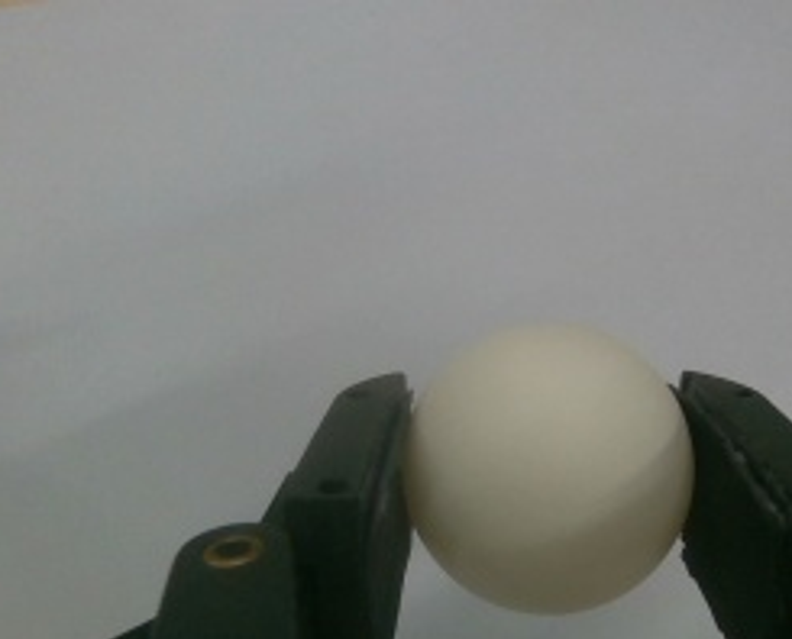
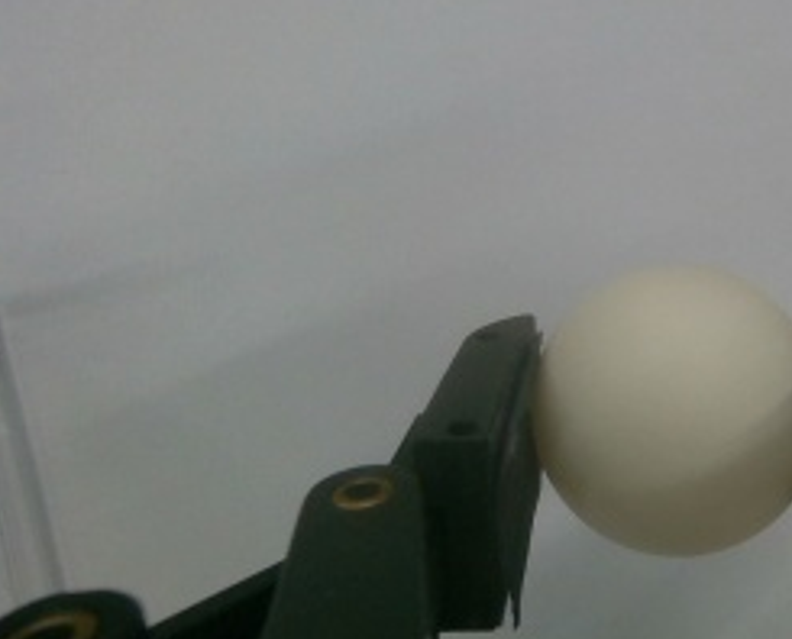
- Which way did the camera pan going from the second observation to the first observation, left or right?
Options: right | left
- right
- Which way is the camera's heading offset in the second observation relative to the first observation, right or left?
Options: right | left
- left
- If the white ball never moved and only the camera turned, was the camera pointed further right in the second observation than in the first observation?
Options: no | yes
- no
